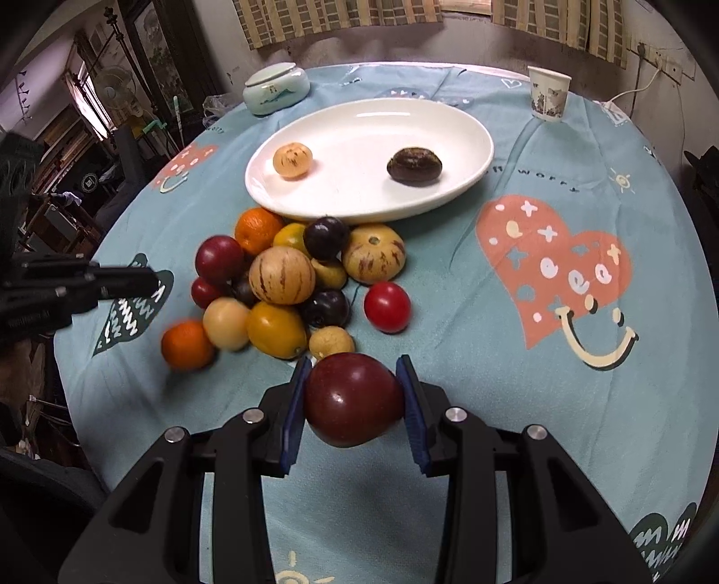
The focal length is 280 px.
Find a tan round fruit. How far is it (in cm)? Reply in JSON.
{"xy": [283, 276], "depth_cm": 15.5}
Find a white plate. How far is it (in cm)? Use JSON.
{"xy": [353, 139], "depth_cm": 30.3}
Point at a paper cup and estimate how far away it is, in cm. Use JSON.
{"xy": [550, 106], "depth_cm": 25.7}
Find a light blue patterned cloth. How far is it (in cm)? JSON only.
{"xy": [583, 214], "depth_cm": 18.6}
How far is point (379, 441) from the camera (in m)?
0.146
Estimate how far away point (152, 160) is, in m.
2.100
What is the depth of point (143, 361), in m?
0.204
